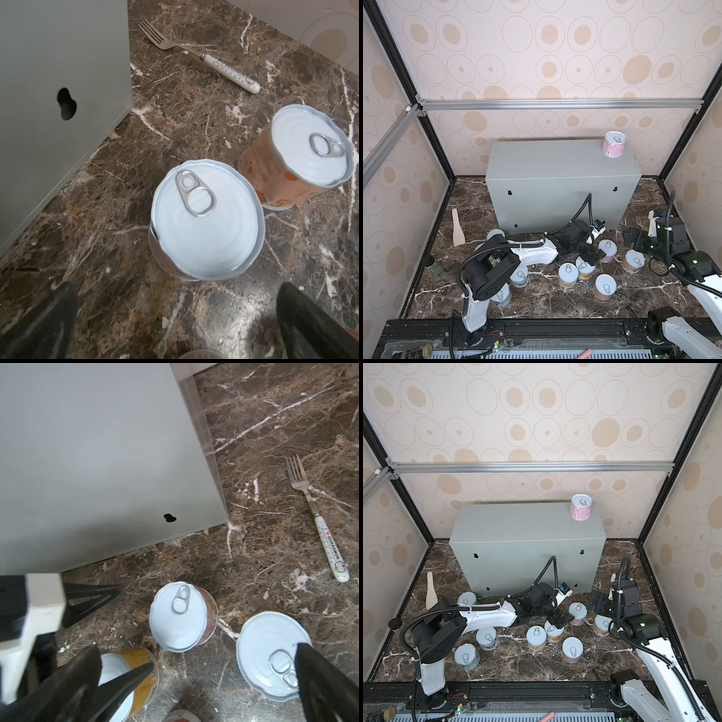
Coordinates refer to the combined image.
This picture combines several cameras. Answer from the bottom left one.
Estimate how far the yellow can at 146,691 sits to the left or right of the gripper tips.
6.4 centimetres to the left
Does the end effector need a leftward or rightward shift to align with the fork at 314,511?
Right
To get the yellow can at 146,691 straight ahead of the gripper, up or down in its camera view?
Down
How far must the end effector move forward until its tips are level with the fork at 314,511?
19.6 centimetres
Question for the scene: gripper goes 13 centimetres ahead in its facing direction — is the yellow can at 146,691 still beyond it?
No
